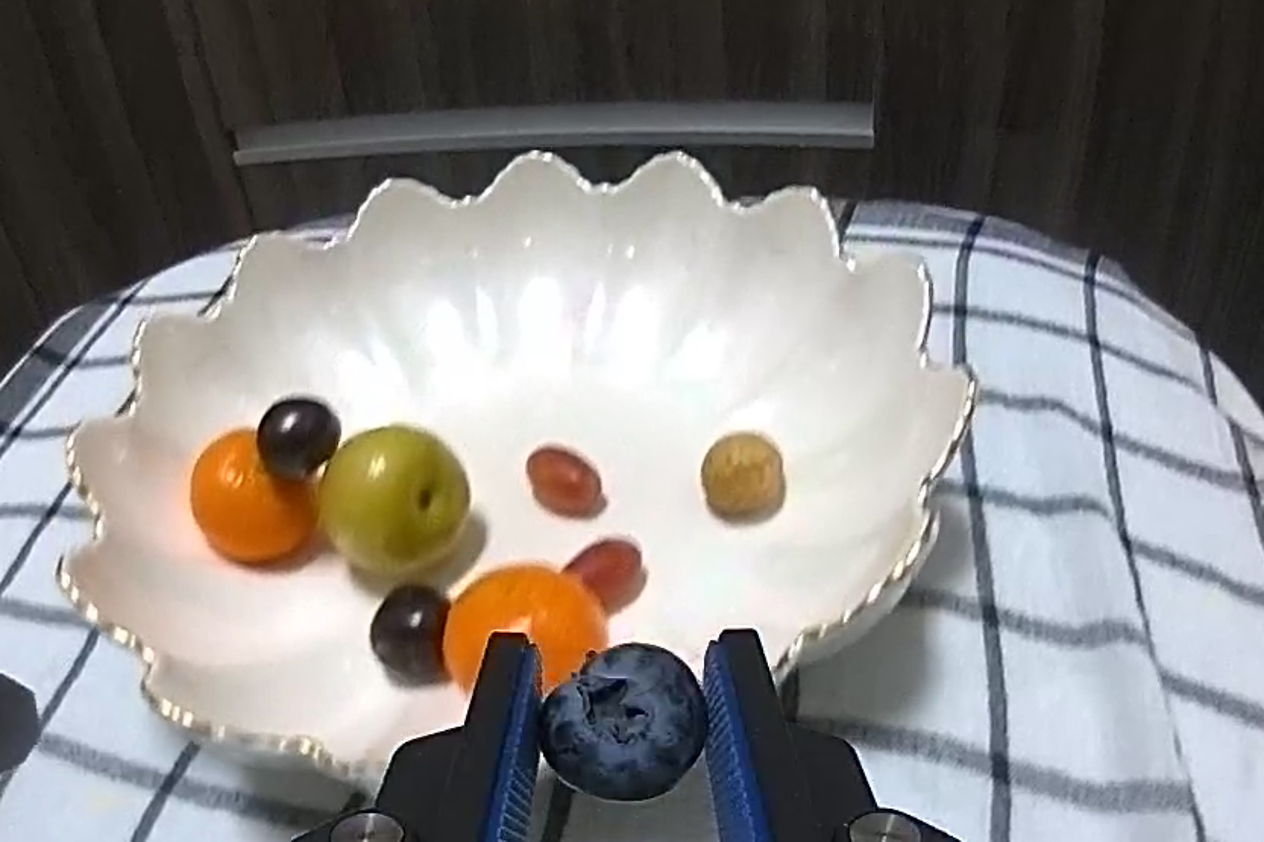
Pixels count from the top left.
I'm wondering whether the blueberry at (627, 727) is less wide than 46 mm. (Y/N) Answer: Y
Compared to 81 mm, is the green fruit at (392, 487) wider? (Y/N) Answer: N
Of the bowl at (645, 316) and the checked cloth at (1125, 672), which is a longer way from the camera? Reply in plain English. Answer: When the bowl at (645, 316) and the checked cloth at (1125, 672) are compared by camera distance, the farther is the bowl.
